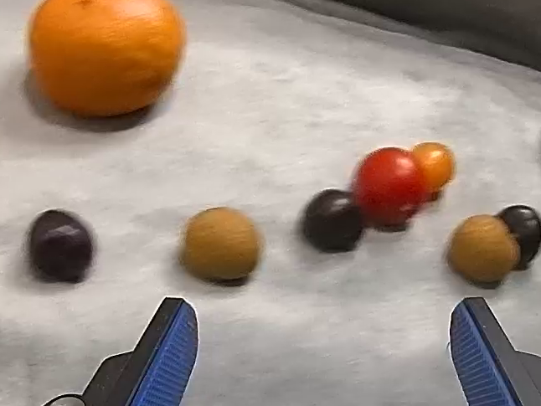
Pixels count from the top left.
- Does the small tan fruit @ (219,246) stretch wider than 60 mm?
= no
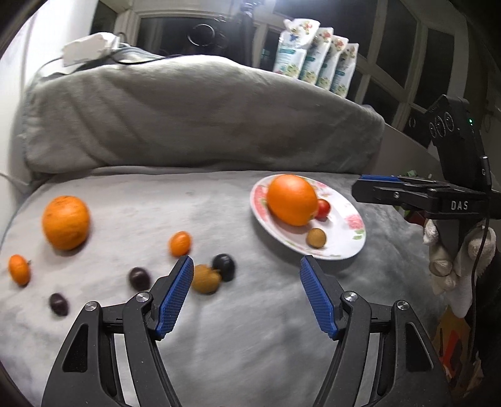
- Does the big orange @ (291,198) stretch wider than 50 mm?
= yes
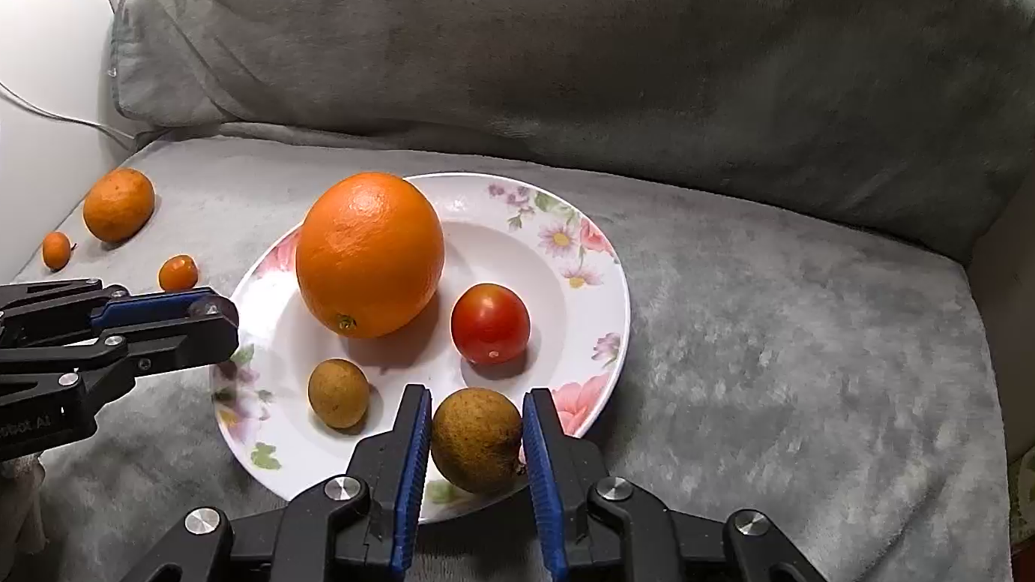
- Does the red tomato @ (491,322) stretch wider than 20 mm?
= yes
